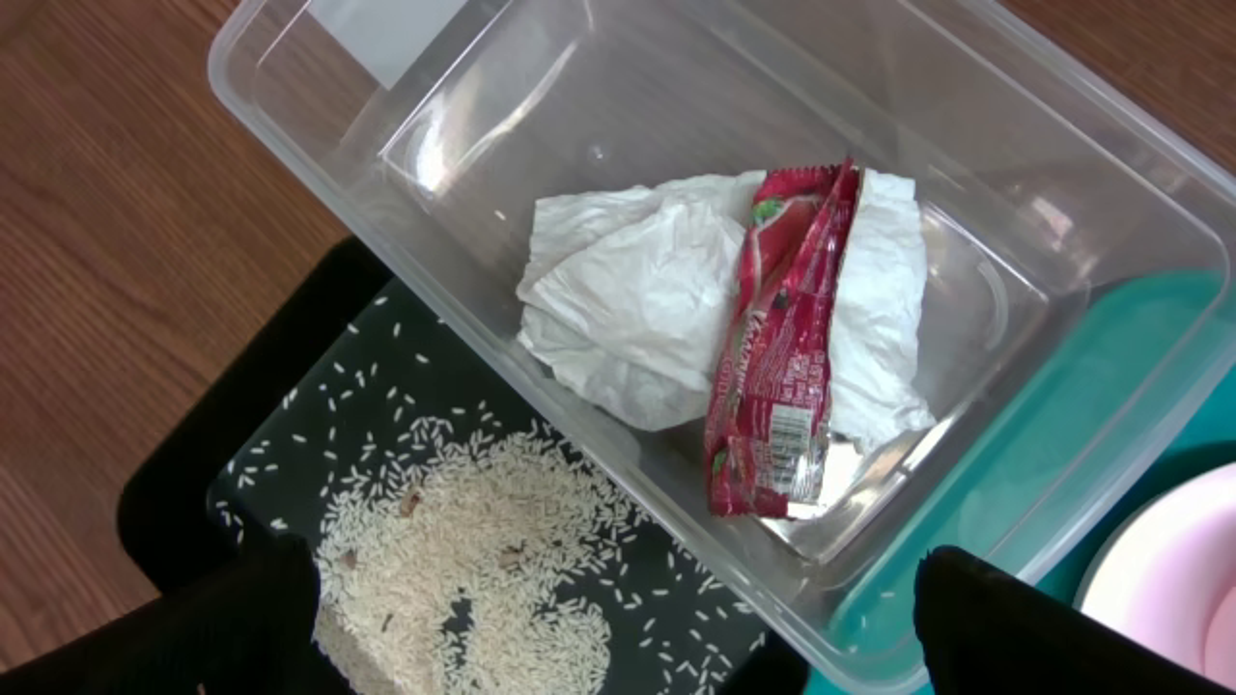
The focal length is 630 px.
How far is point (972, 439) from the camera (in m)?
0.264
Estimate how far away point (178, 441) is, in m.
0.280
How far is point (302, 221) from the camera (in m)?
0.327
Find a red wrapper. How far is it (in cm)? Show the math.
Location: (765, 427)
Edge pixels: (757, 511), (800, 169)
Span in the image = sqrt((800 - 757)^2 + (511 - 169)^2) = 345 px
Real span: about 12.6 cm
Depth = focal length * real span / span in the image = 630 * 12.6 / 345 = 23.0 cm
